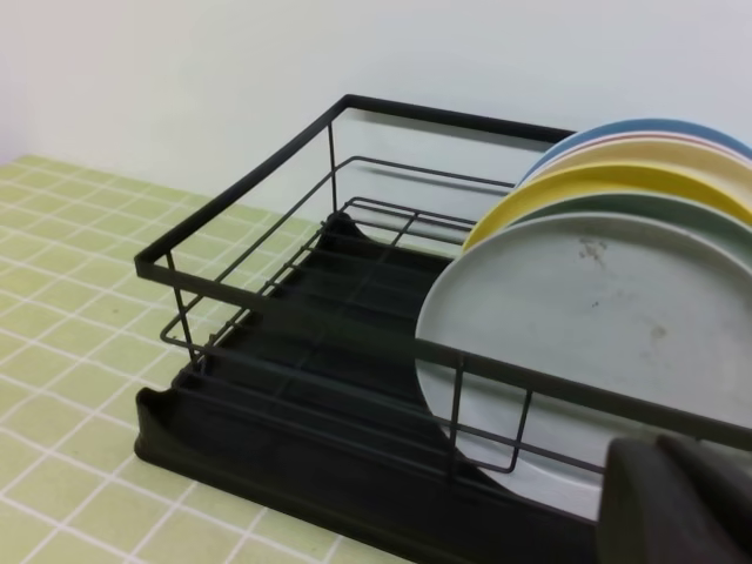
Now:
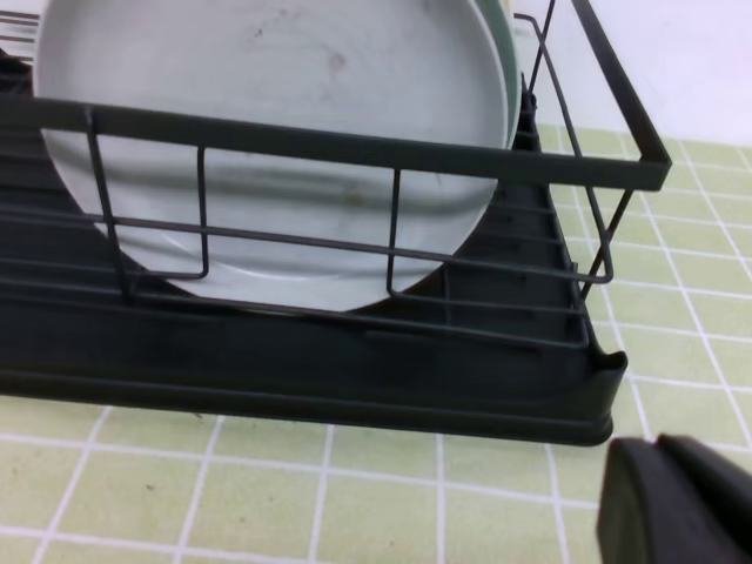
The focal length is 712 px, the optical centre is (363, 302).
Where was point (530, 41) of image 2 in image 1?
out of view
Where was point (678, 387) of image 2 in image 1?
out of view
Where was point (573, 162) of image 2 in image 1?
out of view
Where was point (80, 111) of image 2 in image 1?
[456, 357]
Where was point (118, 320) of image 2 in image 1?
[435, 491]
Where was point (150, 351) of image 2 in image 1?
[458, 527]
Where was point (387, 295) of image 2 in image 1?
hidden
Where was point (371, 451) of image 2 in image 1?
out of view
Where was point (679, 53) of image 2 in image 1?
out of view
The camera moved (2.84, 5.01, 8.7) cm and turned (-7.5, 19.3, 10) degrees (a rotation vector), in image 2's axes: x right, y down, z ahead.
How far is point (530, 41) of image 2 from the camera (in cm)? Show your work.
Match in image 1: out of view, so can't triangulate
Depth by eye ≈ 54.2 cm
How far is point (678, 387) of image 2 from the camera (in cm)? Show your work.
Match in image 1: out of view, so can't triangulate
Depth by eye ≈ 36.2 cm
